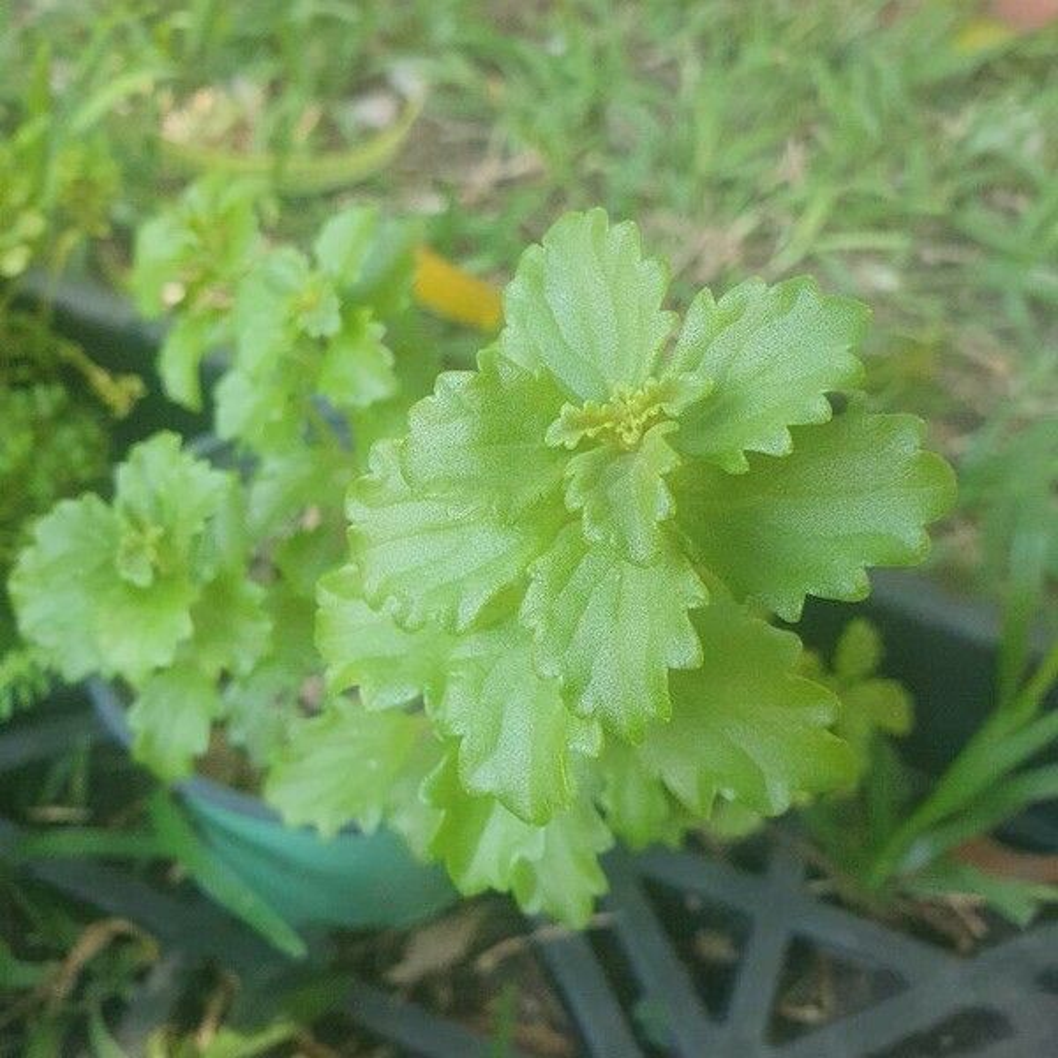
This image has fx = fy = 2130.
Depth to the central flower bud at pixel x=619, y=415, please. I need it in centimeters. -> 28.8cm
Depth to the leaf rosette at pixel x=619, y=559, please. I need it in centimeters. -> 28.7cm
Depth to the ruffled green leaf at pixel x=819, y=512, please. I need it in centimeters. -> 29.3cm
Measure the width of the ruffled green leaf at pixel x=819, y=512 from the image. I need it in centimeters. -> 2.4cm
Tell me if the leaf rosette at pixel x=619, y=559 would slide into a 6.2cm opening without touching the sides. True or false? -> false
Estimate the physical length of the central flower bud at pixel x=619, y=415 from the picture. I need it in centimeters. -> 2.1cm
